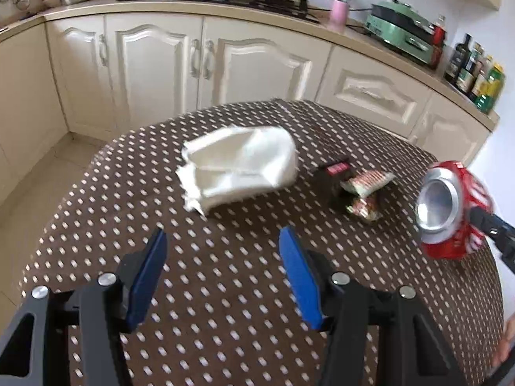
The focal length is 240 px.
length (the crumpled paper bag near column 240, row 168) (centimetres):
9
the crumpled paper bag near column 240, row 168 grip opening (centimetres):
6
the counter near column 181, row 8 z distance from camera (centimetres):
63
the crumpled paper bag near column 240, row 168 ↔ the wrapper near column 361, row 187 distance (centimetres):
12
